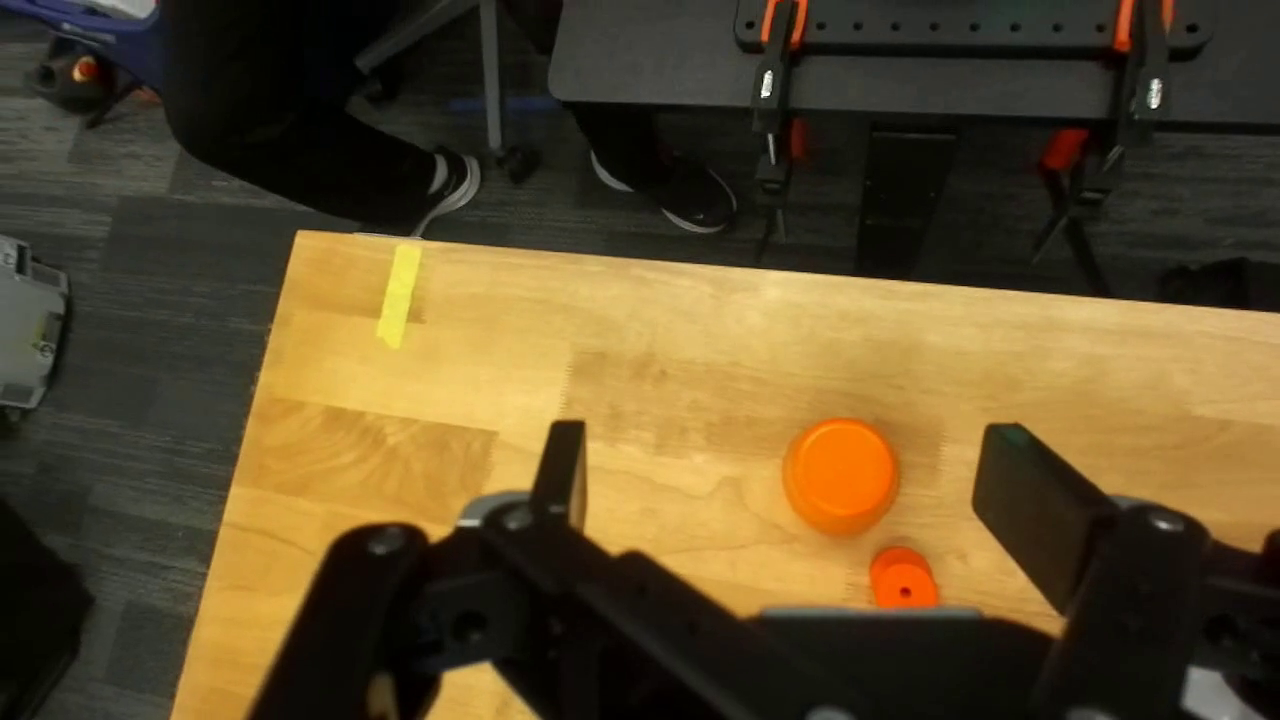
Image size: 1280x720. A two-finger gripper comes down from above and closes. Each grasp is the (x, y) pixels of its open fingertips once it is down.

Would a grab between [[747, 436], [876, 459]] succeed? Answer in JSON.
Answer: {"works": false, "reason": "finger_hits_object"}

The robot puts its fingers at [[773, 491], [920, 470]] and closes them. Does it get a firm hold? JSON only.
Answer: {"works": true}

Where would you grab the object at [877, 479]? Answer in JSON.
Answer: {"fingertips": [[776, 458], [909, 486]]}

